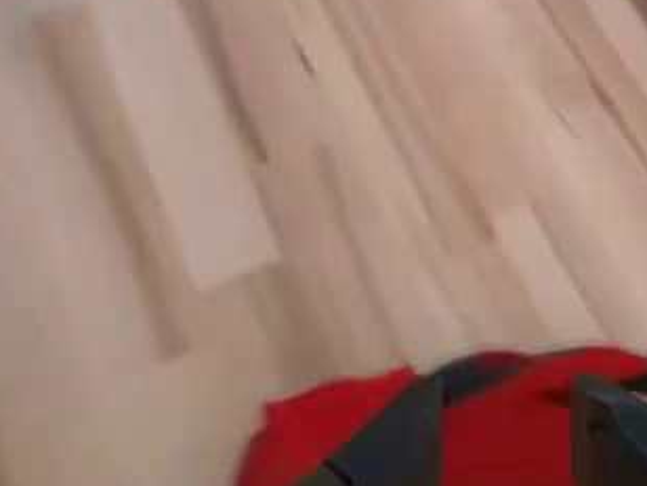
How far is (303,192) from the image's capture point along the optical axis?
13.23 inches

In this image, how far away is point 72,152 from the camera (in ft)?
1.158

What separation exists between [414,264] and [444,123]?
8.0 centimetres

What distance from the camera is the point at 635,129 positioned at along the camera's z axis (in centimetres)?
33.9

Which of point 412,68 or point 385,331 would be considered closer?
point 385,331

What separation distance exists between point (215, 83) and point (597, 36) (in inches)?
8.15

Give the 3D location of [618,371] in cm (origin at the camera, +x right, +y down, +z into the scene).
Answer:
(10.6, 4.6, 23.0)

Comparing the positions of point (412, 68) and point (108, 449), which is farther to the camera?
point (412, 68)

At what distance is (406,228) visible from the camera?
32.5 centimetres

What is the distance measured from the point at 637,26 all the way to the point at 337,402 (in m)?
0.274

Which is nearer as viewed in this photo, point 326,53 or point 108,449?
point 108,449

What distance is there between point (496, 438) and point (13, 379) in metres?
0.204

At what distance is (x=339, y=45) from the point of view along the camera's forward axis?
37.1cm

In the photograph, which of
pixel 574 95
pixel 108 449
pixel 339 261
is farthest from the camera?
pixel 574 95

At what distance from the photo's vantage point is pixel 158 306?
317 millimetres

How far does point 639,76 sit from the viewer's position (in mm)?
352

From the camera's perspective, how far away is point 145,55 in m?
0.374

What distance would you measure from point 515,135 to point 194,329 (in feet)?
0.599

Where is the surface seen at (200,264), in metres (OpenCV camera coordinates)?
(-0.054, 0.010, 0.325)

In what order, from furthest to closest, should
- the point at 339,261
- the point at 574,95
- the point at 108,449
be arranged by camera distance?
the point at 574,95
the point at 339,261
the point at 108,449

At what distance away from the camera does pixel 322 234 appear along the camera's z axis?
0.327m

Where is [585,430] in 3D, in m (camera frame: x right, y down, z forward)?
(0.036, 0.026, 0.089)
